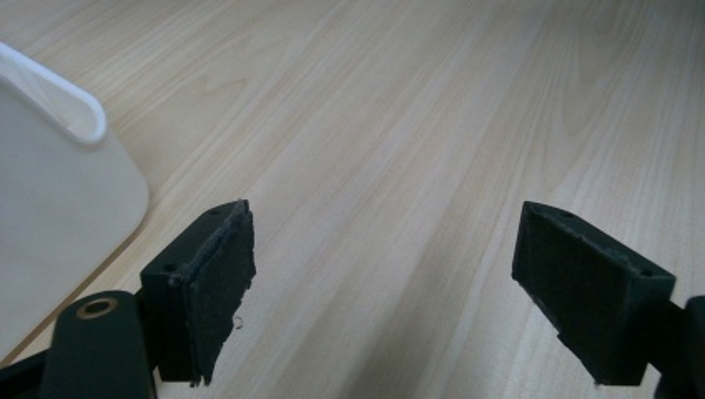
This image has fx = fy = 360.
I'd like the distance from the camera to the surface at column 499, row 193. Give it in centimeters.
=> About 16.8 cm from the camera.
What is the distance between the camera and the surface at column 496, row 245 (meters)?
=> 0.156 m, roughly.
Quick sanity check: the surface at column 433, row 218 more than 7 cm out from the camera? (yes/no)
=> Yes.
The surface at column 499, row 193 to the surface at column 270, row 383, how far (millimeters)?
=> About 126 mm, straight-line.
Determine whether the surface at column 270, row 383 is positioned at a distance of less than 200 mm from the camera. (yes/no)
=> Yes.
